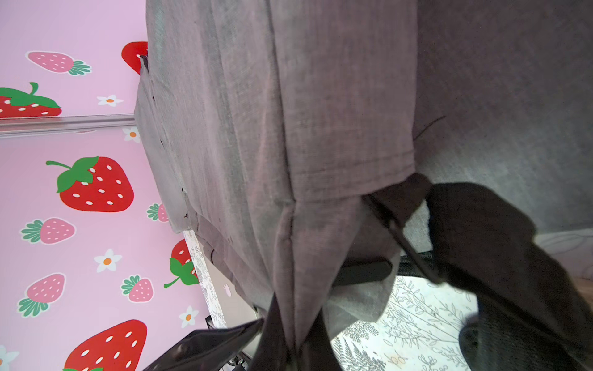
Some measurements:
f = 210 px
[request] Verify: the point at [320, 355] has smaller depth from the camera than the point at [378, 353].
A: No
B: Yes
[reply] B
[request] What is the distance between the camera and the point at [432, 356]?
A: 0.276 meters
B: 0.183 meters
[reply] B
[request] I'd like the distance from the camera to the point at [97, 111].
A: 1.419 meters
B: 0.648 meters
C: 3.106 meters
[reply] B
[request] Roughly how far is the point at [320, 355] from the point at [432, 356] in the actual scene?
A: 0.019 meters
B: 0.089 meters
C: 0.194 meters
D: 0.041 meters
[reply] C
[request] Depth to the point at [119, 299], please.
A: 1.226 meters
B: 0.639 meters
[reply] B
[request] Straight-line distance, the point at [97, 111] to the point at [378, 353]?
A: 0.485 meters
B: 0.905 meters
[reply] B
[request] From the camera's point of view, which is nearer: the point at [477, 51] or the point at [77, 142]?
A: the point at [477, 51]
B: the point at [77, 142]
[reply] A
